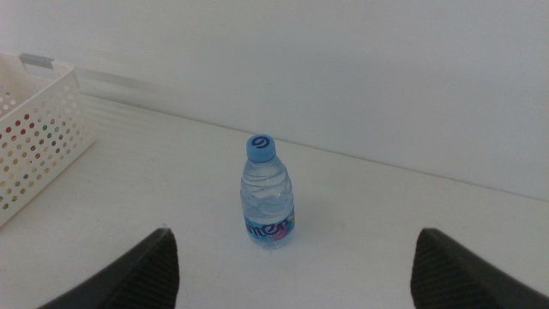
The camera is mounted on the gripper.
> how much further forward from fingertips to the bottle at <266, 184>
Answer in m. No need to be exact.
0.29 meters
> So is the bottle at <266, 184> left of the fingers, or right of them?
left
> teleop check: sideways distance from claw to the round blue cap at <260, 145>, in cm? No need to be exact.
left by 2 centimeters
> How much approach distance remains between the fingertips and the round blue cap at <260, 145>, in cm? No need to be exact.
29 centimeters
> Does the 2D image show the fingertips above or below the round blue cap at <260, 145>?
below
